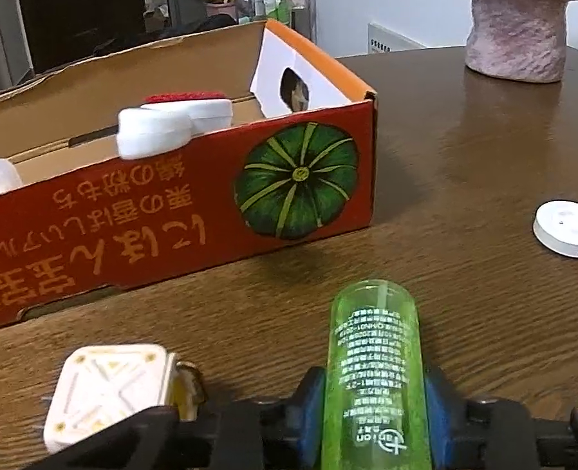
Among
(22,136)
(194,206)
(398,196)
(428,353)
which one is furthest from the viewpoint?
(22,136)

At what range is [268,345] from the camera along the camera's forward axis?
0.623 ft

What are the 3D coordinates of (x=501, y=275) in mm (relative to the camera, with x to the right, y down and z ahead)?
(97, 18, 206)

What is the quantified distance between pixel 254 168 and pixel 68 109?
25.6cm

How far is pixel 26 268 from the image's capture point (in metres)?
0.199

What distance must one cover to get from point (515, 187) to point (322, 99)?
0.125 m

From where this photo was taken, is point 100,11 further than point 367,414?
Yes

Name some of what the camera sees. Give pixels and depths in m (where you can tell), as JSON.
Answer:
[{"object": "white round disc", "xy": [571, 228], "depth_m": 0.212}, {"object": "wooden table", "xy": [508, 167], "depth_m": 0.283}, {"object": "clear green bottle", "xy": [376, 386]}, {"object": "orange pumpkin-print box", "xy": [58, 251], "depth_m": 0.200}]

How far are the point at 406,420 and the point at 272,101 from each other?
288 millimetres

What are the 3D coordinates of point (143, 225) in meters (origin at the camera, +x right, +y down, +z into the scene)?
(-0.064, -0.005, 0.205)

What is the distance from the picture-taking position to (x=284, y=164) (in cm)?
20.8

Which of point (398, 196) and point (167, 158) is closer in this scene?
point (167, 158)

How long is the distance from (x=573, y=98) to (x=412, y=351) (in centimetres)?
37.8

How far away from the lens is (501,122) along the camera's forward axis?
341 millimetres

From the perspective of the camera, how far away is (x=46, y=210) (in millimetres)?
186

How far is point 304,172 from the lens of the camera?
21.3 centimetres

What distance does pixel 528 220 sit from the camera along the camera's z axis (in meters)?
0.236

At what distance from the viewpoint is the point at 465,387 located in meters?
0.161
